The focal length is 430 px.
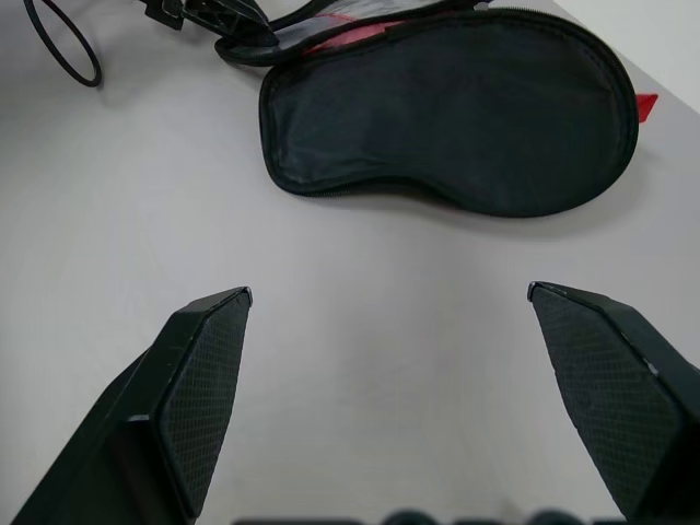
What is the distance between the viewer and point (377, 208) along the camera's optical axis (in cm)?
30.0

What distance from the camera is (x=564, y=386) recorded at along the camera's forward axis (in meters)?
0.090

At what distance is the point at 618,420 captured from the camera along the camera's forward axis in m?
0.071

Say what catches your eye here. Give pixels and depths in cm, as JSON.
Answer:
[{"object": "case", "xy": [459, 109], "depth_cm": 30.5}]

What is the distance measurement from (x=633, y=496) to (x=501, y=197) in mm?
240

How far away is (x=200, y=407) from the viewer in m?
0.072

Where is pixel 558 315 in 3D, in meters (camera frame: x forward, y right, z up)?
(0.092, 0.046, -0.011)

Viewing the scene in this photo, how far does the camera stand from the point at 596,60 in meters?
0.309

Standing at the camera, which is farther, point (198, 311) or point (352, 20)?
point (352, 20)

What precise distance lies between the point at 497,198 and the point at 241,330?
231 millimetres

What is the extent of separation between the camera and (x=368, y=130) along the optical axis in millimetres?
298

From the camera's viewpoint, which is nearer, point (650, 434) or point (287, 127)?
point (650, 434)

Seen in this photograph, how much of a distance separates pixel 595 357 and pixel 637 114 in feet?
0.998

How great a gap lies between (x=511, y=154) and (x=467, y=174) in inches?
1.46

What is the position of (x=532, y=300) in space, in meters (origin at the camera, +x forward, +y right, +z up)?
(0.110, 0.048, -0.010)

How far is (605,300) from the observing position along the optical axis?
0.269ft

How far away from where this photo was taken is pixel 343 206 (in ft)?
0.981
